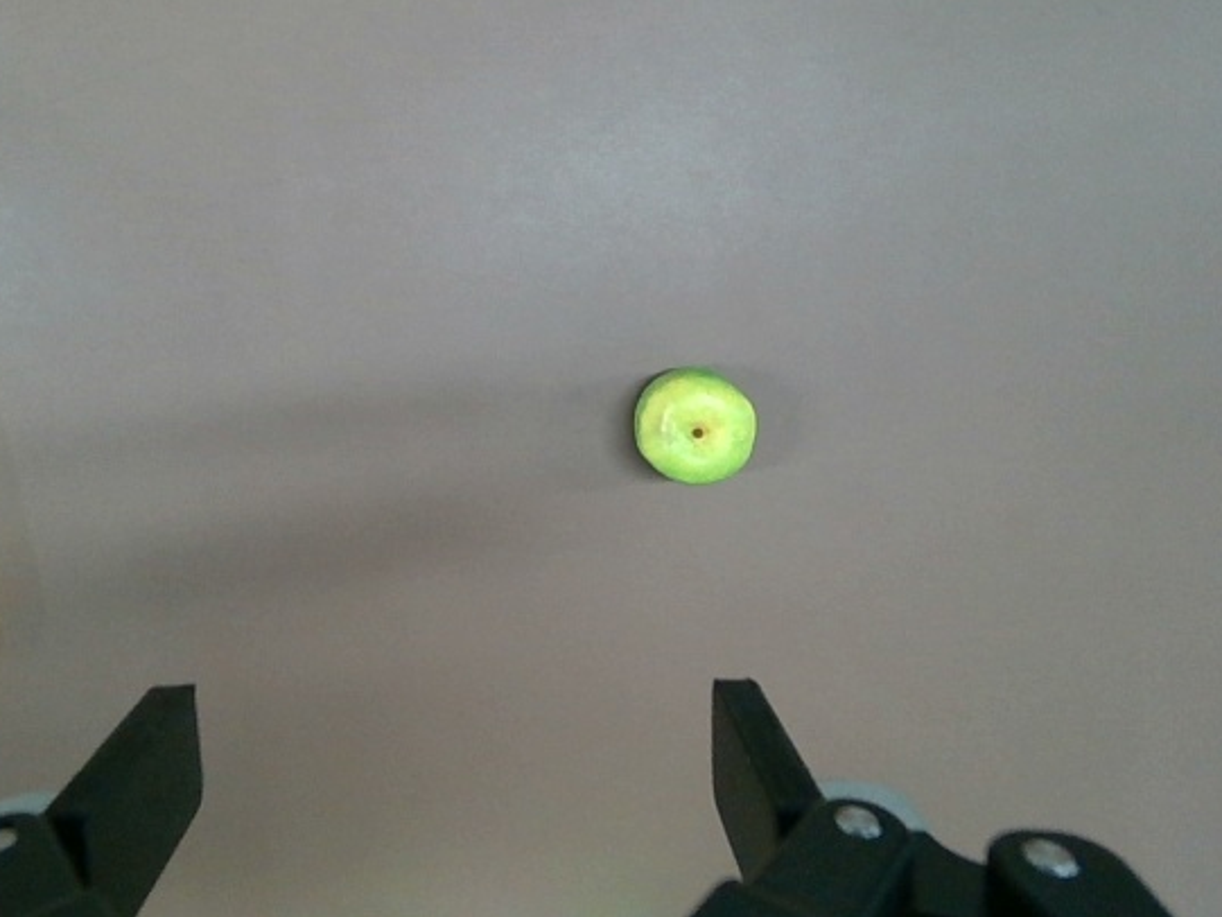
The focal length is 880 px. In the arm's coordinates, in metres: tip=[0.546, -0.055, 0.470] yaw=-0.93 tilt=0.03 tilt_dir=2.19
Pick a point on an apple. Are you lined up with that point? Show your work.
Apple: at (696, 423)
Where the gripper would land: (509, 388)
Gap right in the picture ≈ 0.125 m
Gap up in the picture ≈ -0.017 m
Picture right, in the arm's axes = (cos(yaw), sin(yaw)) = (cos(-0.93), sin(-0.93)) = (0.598, -0.802)
Picture up, in the arm's axes = (-sin(yaw), cos(yaw)) = (0.802, 0.598)
Move = gap right * picture right + gap up * picture up = 0.125 * (0.598, -0.802) + (-0.017) * (0.802, 0.598) = (0.061, -0.110) m
New position = tip + move = (0.546, -0.055) + (0.061, -0.110) = (0.607, -0.165) m
Length of the move = sqrt(0.061^2 + (-0.110)^2) = 0.126 m
Lined up (within 0.02 m)? 0.126 >= 0.02, so no
